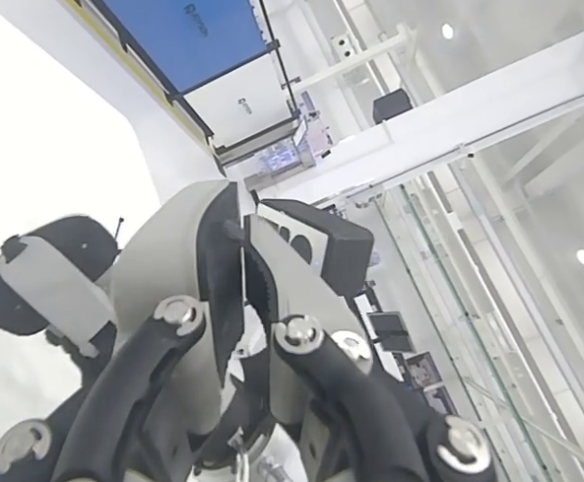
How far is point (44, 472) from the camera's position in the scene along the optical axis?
6.7 centimetres

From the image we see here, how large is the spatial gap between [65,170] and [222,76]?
303.3 centimetres

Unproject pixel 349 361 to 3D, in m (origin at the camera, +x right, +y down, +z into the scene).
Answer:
(0.010, 0.022, 0.088)

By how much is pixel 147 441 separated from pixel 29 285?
11.5 centimetres

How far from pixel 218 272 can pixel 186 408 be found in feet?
0.113

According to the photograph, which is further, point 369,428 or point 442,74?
point 442,74

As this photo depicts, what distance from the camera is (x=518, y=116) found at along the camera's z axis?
307.1 centimetres

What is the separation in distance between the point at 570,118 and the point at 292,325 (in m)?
4.339

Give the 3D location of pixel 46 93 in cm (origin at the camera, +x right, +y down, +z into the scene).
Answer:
(-30.0, -18.1, 51.0)

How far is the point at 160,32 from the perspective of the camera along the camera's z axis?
266.2 centimetres

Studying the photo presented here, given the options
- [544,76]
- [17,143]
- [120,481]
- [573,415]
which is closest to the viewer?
[120,481]

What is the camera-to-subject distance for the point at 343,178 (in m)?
3.476

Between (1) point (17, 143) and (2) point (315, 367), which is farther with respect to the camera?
(1) point (17, 143)

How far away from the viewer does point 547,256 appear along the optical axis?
4.554 metres

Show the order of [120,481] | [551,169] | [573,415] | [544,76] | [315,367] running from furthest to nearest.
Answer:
[573,415] > [551,169] > [544,76] > [315,367] > [120,481]

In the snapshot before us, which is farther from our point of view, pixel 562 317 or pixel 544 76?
pixel 562 317

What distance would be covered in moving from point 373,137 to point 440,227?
87.25 inches

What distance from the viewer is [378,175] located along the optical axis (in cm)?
339.8

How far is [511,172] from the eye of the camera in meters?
4.458

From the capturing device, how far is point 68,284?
0.169 metres

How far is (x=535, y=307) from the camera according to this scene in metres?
4.691

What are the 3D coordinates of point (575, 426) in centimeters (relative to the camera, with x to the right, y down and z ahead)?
(268.6, 175.3, 475.5)

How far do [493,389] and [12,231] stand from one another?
567.5cm
